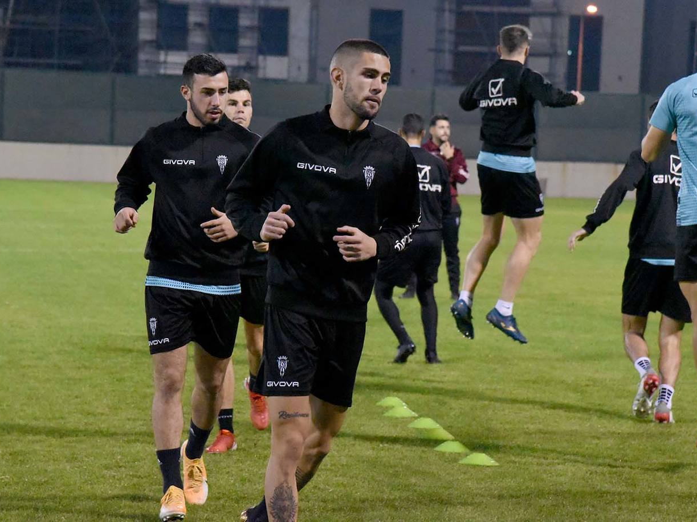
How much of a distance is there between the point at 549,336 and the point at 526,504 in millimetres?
13176

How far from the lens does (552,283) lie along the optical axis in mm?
35918

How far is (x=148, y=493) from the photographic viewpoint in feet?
44.7

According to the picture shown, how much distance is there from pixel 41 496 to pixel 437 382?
834 cm

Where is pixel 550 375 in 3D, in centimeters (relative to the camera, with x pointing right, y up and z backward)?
(184, -104, -2216)

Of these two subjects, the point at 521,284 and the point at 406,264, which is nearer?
the point at 406,264

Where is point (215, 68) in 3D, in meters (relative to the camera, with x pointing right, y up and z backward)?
(-0.72, 1.05, -13.18)

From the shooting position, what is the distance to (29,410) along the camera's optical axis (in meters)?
17.9

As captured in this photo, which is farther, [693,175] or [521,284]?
[521,284]

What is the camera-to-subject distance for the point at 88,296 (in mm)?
30382

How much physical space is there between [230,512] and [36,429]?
4.00 metres

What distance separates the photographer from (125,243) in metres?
42.8

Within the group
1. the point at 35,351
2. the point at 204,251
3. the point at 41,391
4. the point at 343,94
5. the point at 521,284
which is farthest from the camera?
the point at 521,284

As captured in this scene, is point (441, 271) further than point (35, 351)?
Yes

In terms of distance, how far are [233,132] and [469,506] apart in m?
2.46

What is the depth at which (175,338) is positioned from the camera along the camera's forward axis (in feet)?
42.4

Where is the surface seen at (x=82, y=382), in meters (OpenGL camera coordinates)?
(-2.20, -1.01, -20.16)

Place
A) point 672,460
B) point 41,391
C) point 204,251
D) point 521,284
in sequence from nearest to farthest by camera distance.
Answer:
point 204,251 < point 672,460 < point 41,391 < point 521,284

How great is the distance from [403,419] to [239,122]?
2705 mm

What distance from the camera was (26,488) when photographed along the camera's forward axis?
13.7 metres

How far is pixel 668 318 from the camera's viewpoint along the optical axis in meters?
18.3

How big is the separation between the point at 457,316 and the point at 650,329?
8054 millimetres

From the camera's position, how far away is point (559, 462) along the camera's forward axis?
617 inches
